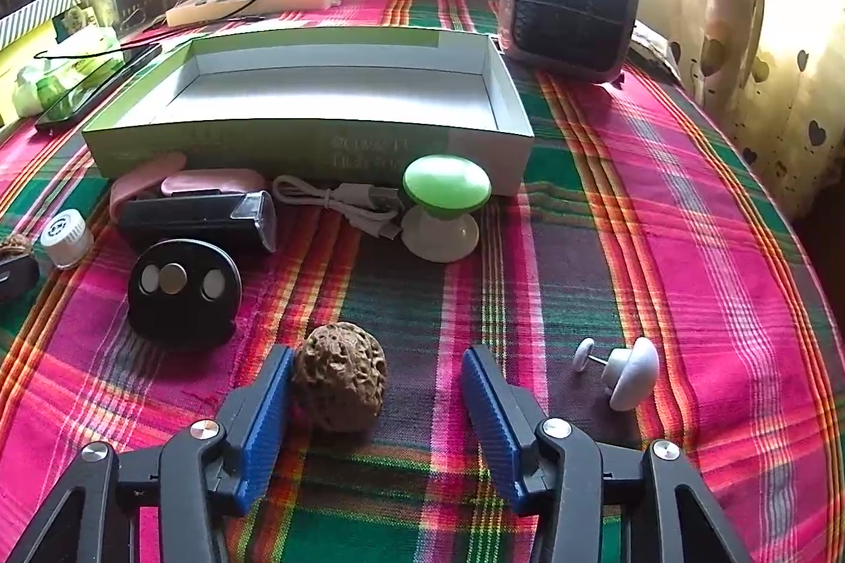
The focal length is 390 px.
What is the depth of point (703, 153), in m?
0.224
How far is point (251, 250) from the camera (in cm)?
14.7
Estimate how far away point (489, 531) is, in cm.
8.9
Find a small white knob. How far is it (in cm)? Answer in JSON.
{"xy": [67, 238], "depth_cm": 14.4}
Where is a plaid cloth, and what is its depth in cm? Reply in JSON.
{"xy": [636, 227], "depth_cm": 16.8}
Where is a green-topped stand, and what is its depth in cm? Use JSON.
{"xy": [447, 186], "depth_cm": 14.0}
